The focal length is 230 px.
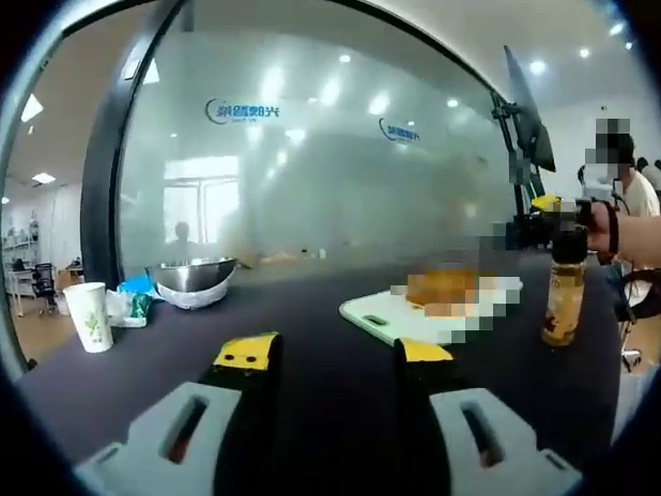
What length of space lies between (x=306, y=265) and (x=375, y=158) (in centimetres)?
48.2

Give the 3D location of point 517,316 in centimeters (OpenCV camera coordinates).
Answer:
(22.6, 8.6, 19.5)

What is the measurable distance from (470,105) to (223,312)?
76.10 inches

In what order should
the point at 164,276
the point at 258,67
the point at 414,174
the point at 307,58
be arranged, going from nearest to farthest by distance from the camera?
the point at 164,276 < the point at 258,67 < the point at 307,58 < the point at 414,174

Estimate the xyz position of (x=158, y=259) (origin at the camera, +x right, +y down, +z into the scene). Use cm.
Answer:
(-49.3, 3.6, 51.2)

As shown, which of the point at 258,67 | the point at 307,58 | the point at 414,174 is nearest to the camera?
the point at 258,67

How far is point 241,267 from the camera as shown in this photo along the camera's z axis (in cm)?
62.5

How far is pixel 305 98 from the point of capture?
67.6 centimetres

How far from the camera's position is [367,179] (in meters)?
0.796

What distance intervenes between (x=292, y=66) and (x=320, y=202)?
556mm

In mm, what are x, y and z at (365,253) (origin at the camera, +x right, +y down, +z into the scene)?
(124, 21, 803)

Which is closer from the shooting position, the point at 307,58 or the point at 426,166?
the point at 307,58

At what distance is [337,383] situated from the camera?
161 mm

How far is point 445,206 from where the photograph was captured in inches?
39.72

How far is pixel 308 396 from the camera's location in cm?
14.6

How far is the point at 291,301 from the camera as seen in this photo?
1.356 feet

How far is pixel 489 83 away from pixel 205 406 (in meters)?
2.871

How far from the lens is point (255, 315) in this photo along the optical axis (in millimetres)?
345

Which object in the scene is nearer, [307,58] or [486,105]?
[307,58]

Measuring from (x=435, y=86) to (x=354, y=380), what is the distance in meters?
1.544

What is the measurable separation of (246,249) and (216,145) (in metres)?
0.330

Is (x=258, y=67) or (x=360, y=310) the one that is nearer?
(x=360, y=310)

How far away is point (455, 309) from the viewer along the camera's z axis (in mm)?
266
